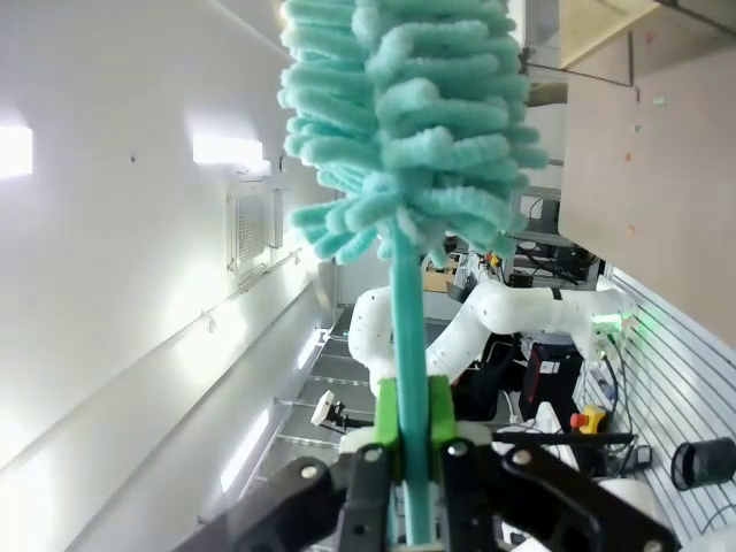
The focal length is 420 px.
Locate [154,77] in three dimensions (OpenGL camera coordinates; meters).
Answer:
(-1.133, 1.164, -1.934)

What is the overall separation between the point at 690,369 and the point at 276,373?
3465 mm

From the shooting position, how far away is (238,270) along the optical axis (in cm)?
300.8

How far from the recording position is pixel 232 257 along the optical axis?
2.936 metres

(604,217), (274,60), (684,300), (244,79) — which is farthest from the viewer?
(274,60)

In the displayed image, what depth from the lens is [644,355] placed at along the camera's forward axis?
59.9 cm

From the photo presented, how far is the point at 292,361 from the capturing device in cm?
409.0

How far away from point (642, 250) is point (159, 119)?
2318mm

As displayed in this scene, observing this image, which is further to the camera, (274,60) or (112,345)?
(274,60)

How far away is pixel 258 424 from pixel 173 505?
1.262 meters

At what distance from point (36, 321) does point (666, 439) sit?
1915 millimetres

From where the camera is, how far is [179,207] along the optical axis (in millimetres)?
2275

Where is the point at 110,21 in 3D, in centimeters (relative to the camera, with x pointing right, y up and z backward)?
(-122.3, 131.4, -150.3)

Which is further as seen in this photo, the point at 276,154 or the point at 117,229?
the point at 276,154

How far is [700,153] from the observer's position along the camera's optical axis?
39.4 cm

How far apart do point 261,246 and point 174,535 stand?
7.622 ft

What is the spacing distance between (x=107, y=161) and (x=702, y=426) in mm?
2232

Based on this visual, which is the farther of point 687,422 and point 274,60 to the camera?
point 274,60

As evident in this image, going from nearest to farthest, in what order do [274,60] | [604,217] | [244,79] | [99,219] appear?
1. [604,217]
2. [99,219]
3. [244,79]
4. [274,60]

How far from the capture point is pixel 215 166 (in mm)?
2680

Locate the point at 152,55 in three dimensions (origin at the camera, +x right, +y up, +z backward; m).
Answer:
(-1.142, 1.282, -1.875)

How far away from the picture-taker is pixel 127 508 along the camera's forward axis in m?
1.629

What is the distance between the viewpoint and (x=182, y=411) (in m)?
2.223
